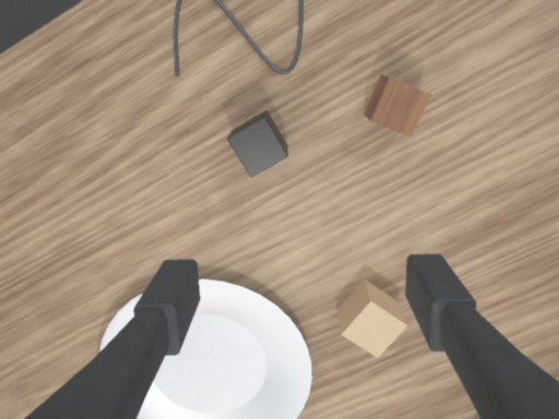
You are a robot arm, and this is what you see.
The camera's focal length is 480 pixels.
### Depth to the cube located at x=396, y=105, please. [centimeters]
roughly 39.3 cm

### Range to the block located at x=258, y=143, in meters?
roughly 0.402 m

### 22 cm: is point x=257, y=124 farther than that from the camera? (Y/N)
Y

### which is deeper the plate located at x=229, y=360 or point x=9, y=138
the plate located at x=229, y=360

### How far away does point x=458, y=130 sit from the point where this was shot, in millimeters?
roughly 436 mm

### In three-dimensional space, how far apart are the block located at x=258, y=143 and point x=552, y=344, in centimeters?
roughly 37.9 cm

